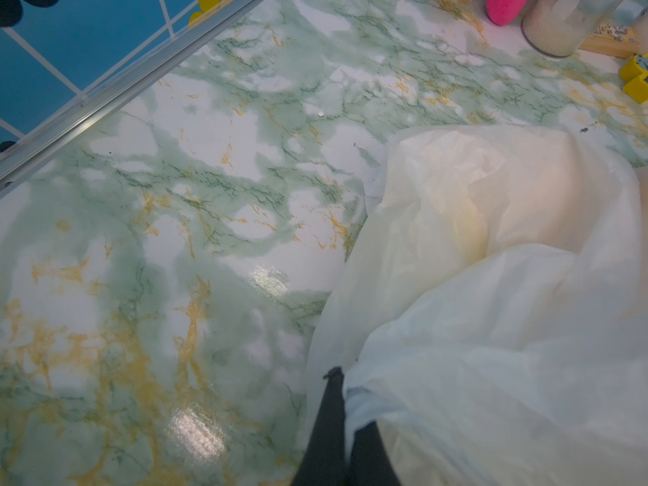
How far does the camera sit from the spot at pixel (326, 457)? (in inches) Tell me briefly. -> The depth of the spot at pixel (326, 457) is 2.4in.
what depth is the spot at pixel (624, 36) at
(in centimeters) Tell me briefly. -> The camera sees the spot at pixel (624, 36) at a depth of 26.6cm.
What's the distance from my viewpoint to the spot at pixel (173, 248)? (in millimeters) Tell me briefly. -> The spot at pixel (173, 248) sits 188mm from the camera.
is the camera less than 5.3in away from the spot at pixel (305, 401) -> No.
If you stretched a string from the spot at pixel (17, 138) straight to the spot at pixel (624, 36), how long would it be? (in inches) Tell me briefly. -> The distance from the spot at pixel (17, 138) to the spot at pixel (624, 36) is 23.2in.
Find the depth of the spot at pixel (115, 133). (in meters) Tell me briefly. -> The spot at pixel (115, 133) appears at a camera distance of 0.207m.
